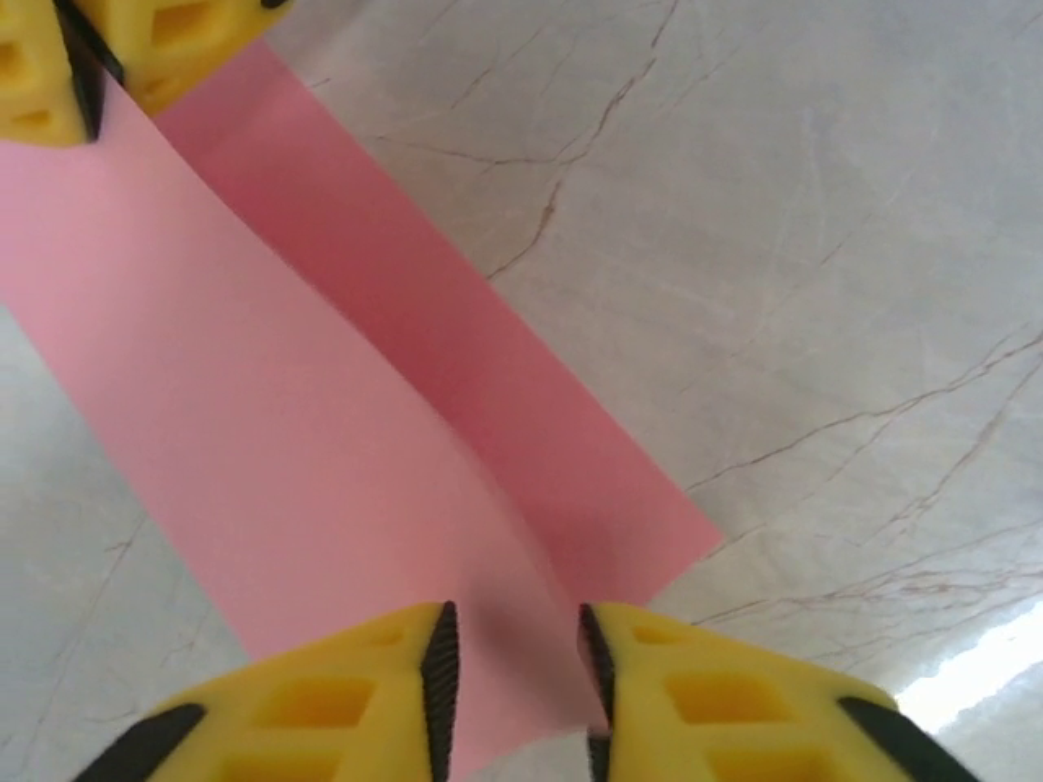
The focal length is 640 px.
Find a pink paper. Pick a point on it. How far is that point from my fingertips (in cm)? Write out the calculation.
Where the fingertips would meet: pixel (517, 635), depth: about 9.3 cm
Pink paper: pixel (616, 530), depth: about 11.8 cm
Ahead = object depth - fingertip depth = 11.8 - 9.3 = 2.5 cm
Right of the fingertips: about 1.8 cm
Down from the fingertips: about -1.0 cm
Distance = sqrt(ahead^2 + right^2 + down^2) = sqrt(2.5^2 + 1.8^2 + (-1.0)^2) = 3.2 cm
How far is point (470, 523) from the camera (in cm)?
12.5
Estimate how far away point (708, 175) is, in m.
0.114
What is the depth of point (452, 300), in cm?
12.9
